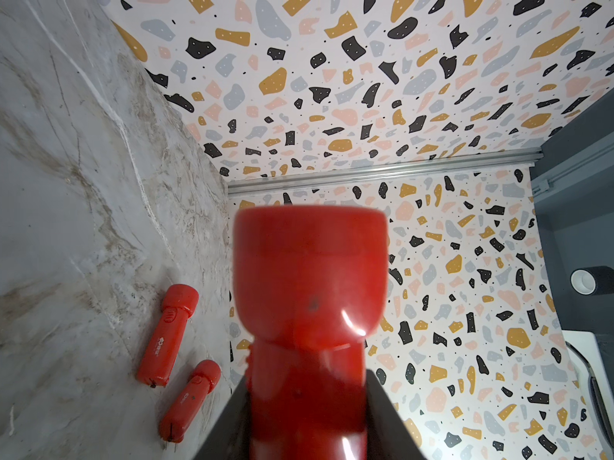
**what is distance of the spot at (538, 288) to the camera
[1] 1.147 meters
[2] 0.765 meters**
2

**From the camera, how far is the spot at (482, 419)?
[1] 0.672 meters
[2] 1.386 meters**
1

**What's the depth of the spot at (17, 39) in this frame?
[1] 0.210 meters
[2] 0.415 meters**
1

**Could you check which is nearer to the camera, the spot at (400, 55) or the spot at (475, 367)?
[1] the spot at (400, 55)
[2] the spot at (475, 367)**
1

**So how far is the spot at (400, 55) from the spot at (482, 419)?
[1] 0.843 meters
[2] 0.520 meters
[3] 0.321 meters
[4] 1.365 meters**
1

